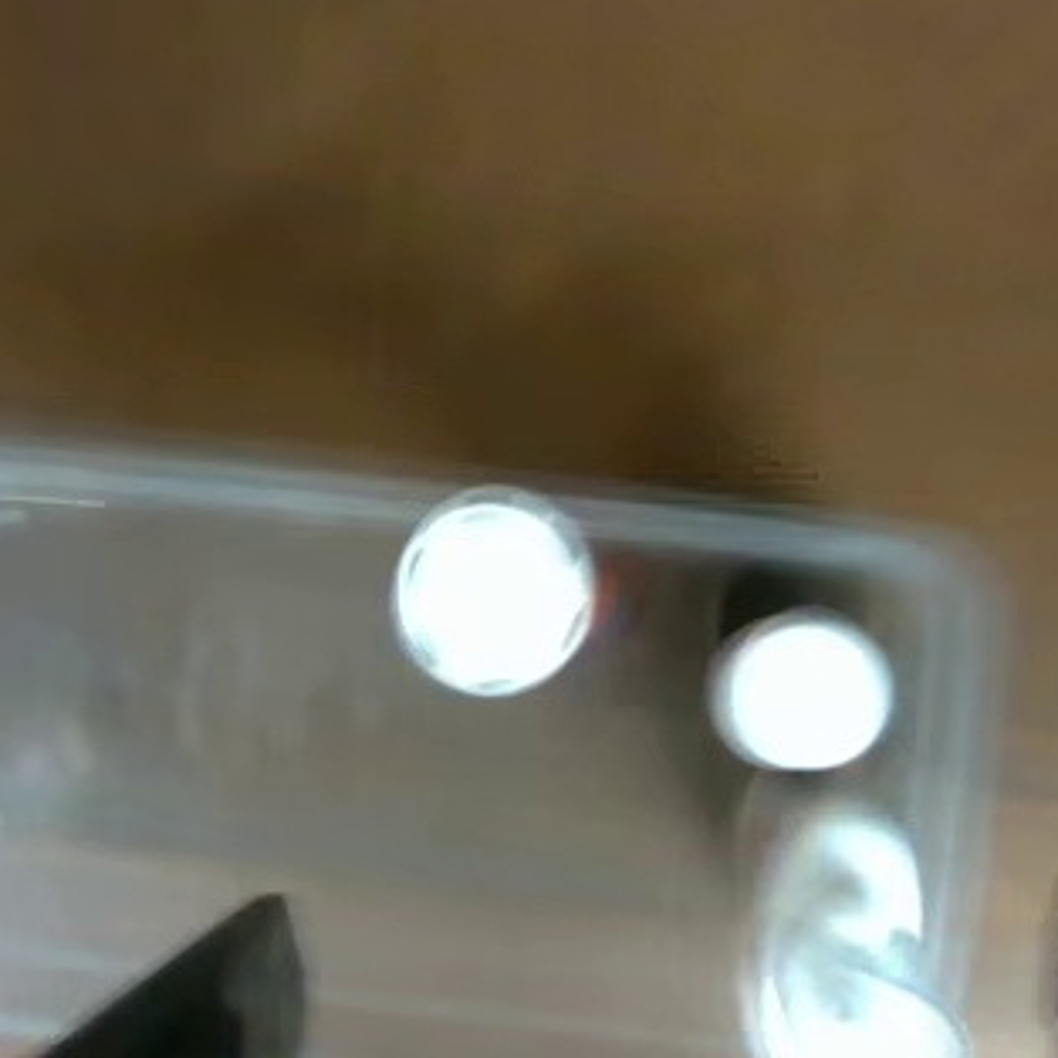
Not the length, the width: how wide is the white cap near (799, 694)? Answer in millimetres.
36
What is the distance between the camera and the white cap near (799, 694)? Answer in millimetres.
220
